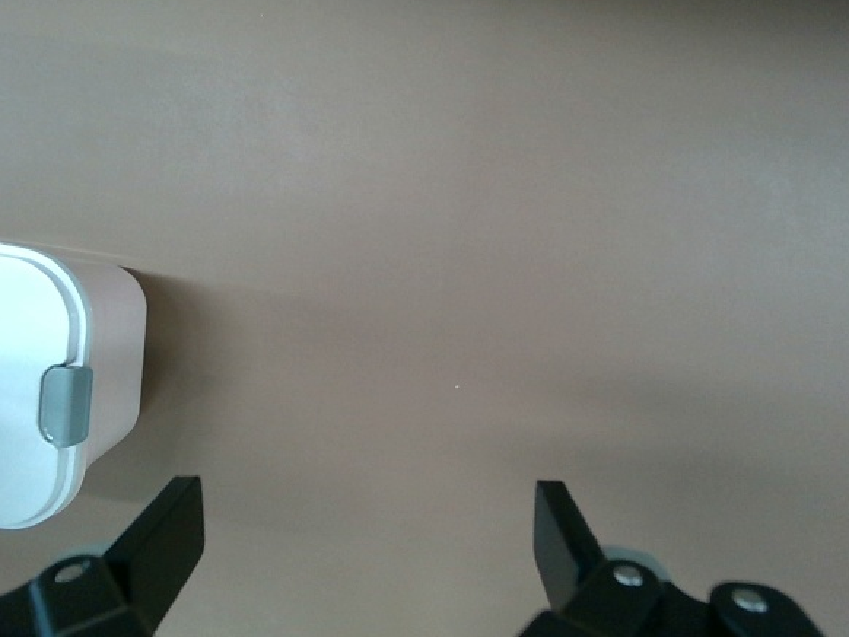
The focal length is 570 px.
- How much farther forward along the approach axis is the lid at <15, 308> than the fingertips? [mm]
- approx. 293 mm
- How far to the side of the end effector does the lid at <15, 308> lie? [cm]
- left 30.6 cm
